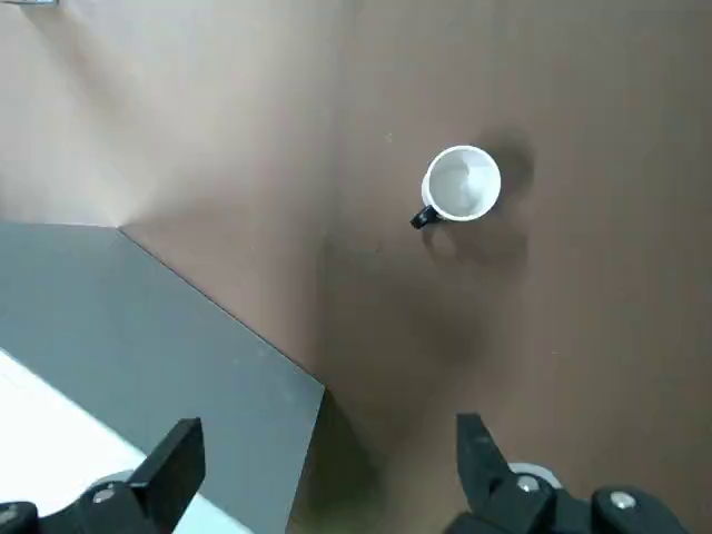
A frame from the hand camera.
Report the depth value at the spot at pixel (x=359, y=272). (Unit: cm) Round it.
Approximately 63 cm.

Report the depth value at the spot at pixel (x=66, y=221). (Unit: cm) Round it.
Approximately 64 cm.

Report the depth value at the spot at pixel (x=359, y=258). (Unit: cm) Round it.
Approximately 63 cm.

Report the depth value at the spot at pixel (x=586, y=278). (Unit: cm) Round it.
Approximately 63 cm.

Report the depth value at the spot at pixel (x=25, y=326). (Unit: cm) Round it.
Approximately 32 cm.

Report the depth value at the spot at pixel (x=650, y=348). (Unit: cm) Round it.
Approximately 63 cm.

